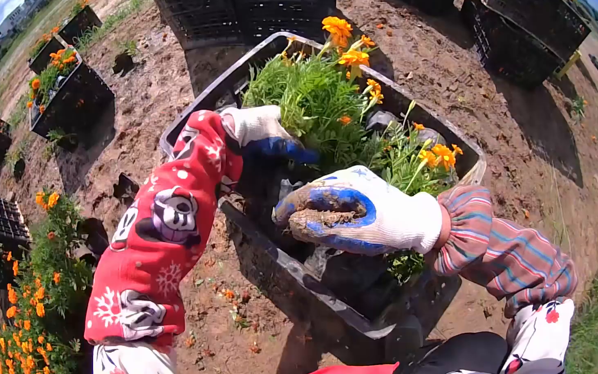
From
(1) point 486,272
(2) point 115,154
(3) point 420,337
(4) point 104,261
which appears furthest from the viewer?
(2) point 115,154

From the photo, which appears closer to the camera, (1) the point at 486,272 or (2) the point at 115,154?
(1) the point at 486,272

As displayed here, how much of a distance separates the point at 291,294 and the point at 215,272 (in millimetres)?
195

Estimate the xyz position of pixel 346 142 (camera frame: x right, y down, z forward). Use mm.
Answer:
(65, -62, 340)

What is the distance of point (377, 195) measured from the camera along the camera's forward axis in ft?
0.661

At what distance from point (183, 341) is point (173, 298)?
44.9 cm

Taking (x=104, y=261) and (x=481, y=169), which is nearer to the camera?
(x=104, y=261)

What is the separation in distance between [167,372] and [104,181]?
810 millimetres

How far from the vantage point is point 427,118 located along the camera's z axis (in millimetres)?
378

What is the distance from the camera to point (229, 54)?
791 mm

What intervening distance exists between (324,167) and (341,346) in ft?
1.379

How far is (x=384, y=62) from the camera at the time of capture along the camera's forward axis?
71.7cm

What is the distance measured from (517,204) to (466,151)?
44.4 cm

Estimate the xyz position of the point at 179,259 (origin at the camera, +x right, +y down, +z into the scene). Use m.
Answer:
(-0.117, 0.069, 0.218)

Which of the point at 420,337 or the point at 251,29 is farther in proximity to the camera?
the point at 251,29

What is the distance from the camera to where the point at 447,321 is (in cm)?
48.0

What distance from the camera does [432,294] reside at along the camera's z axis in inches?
19.96

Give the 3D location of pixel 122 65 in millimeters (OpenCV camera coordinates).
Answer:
(-819, -616, 872)

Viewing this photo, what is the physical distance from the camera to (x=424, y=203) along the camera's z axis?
21.1 cm

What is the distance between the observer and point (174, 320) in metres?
0.189

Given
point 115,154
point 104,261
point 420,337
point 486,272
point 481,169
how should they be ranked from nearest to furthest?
point 104,261 < point 486,272 < point 481,169 < point 420,337 < point 115,154

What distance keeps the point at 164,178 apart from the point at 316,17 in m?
0.830

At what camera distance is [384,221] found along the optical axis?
19.5 centimetres
